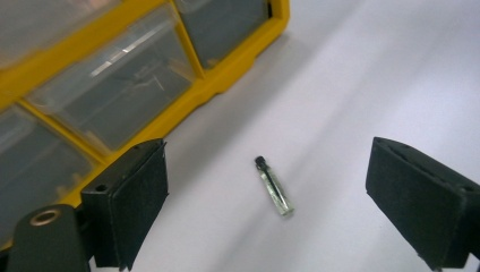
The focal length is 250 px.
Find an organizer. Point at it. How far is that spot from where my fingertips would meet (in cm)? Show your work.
Where the fingertips would meet: pixel (261, 152), depth ≈ 11.4 cm
Organizer: pixel (113, 91), depth ≈ 19.4 cm
Ahead = object depth − fingertip depth = 19.4 − 11.4 = 8.0 cm
Right of the fingertips ≈ -11.0 cm
Down from the fingertips ≈ -4.3 cm
Distance = √(ahead² + right² + down²) = √(8.0² + (-11.0)² + (-4.3)²) = 14.3 cm
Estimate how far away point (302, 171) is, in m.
0.197
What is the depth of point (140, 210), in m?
0.076
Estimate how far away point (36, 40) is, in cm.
14.5
